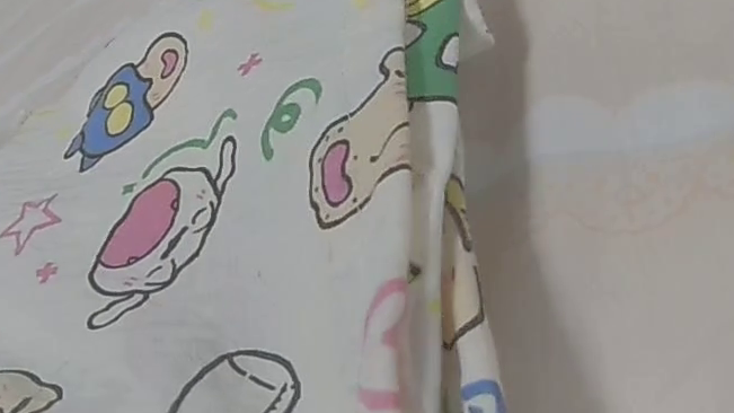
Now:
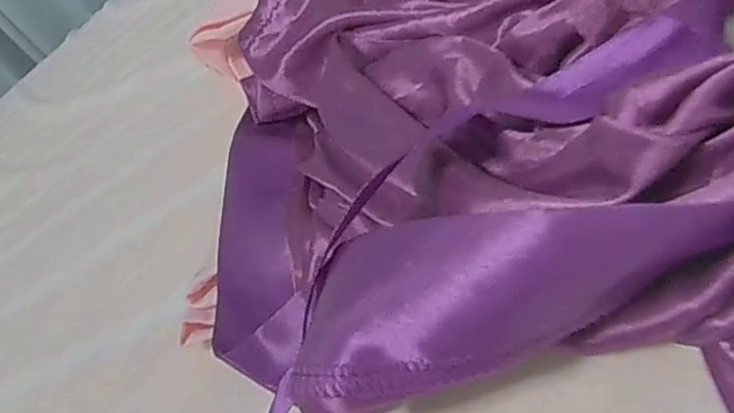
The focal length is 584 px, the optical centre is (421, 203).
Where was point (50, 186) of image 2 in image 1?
out of view
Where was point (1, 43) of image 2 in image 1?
out of view
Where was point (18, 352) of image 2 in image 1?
out of view
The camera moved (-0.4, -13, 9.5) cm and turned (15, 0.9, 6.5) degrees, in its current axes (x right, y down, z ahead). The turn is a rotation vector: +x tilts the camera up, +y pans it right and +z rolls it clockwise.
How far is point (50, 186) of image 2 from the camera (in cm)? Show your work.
Match in image 1: out of view, so can't triangulate
Depth by eye ≈ 46.3 cm
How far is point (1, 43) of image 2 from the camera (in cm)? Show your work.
Match in image 1: out of view, so can't triangulate
Depth by eye ≈ 133.3 cm
